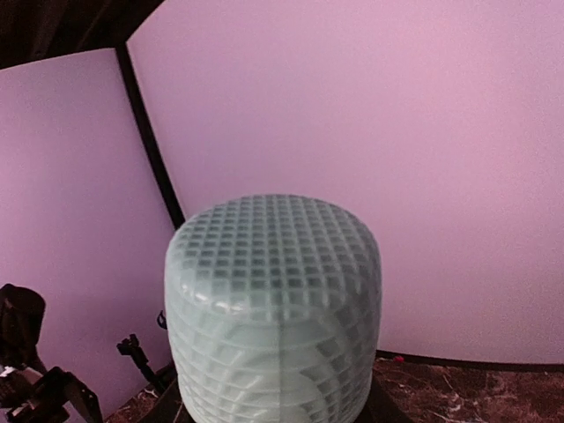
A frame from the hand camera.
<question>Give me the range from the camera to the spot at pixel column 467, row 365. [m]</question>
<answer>roughly 0.480 m</answer>
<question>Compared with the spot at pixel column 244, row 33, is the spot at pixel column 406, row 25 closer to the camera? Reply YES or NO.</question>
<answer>YES</answer>
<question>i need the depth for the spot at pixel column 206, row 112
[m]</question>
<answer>roughly 0.668 m</answer>
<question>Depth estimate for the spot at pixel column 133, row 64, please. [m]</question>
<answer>roughly 0.764 m</answer>
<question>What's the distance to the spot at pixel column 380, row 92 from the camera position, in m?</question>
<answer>roughly 0.432 m</answer>
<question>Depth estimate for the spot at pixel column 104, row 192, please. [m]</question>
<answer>roughly 0.728 m</answer>
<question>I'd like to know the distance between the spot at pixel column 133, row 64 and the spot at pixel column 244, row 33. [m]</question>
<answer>roughly 0.444 m</answer>
